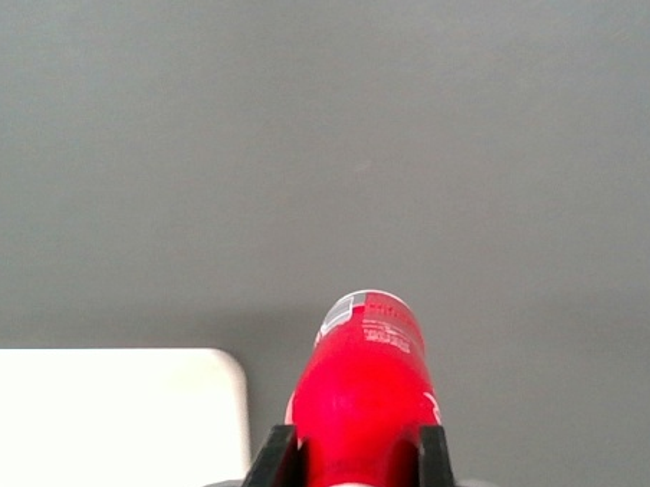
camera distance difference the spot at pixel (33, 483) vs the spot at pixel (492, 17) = 3.7 in.
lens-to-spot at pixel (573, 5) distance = 18.3 in.
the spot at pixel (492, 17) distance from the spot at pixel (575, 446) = 16.6 in.
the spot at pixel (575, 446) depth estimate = 20.9 in.
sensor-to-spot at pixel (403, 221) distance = 19.8 in.
